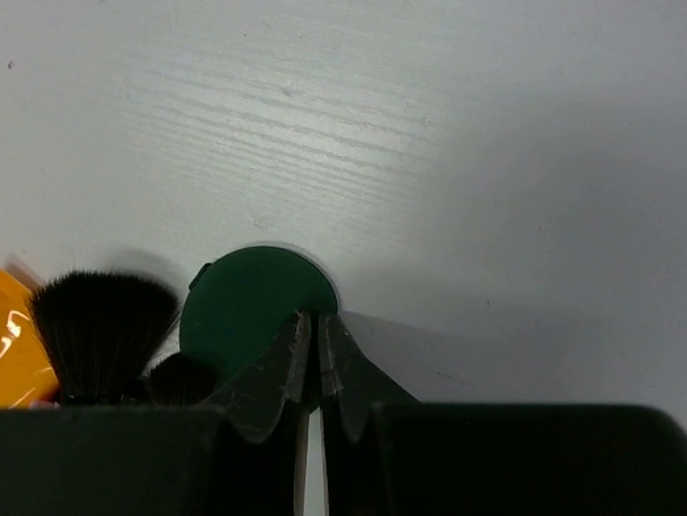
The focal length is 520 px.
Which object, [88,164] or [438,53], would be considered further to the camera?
[88,164]

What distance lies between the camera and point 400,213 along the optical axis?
143mm

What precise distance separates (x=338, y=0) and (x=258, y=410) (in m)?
0.110

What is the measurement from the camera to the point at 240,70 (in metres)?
0.145

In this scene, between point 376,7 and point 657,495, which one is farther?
point 376,7

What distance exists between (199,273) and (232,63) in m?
0.062

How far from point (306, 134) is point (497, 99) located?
52mm

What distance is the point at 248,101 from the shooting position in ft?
0.478

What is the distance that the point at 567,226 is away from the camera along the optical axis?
136mm

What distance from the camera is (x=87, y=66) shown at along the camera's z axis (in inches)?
6.00

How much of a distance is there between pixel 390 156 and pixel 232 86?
50 mm

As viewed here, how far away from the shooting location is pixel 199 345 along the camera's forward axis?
0.498 feet

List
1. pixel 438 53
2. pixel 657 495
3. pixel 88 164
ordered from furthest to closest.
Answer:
pixel 88 164, pixel 438 53, pixel 657 495

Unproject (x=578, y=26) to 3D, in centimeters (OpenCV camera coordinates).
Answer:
(5.8, -5.7, 13.0)

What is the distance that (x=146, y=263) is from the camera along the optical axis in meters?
0.158

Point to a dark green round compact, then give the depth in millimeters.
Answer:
[243,307], 149 millimeters

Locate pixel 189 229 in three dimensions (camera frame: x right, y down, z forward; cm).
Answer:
(-4.7, -0.9, 15.4)

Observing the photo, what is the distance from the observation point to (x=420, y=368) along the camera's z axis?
148 mm
